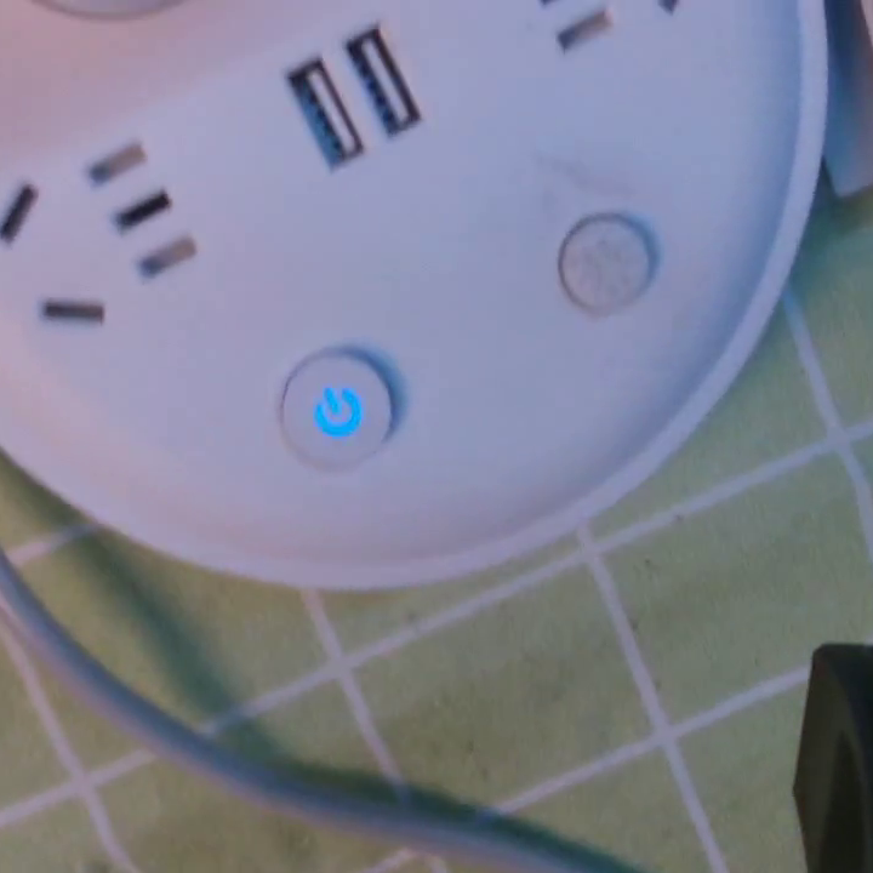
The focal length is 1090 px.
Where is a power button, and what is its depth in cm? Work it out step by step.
Pixel: (335, 414)
Endpoints: (337, 352), (337, 469)
Apparent size = 469 − 352 = 117 px
Physical size ≈ 1.7 cm
Depth = focal length × physical size / apparent size = 1090 × 1.7 / 117 = 15.8 cm
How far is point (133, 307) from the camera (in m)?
0.153
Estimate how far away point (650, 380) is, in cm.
16.4
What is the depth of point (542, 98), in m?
0.156
